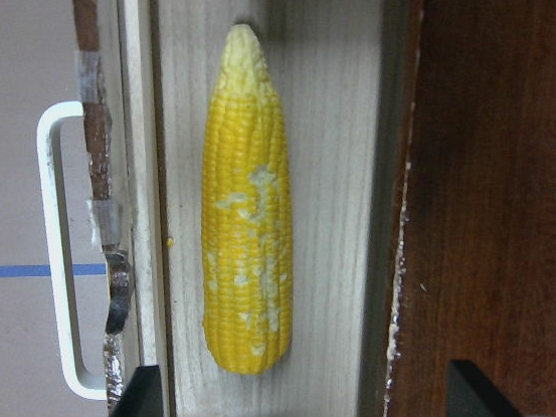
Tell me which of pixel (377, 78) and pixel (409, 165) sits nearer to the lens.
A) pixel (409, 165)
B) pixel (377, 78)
A) pixel (409, 165)
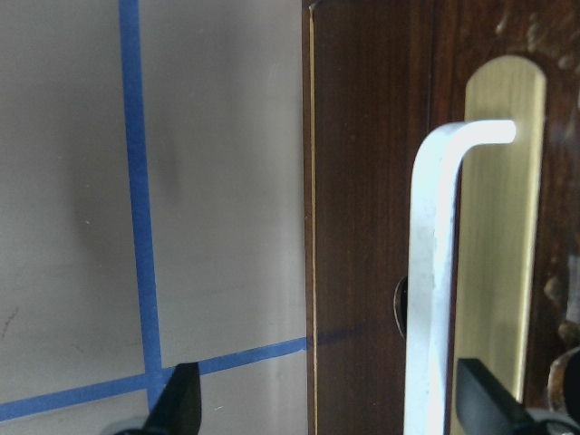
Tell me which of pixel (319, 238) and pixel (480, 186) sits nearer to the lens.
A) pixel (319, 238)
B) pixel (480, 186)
B) pixel (480, 186)
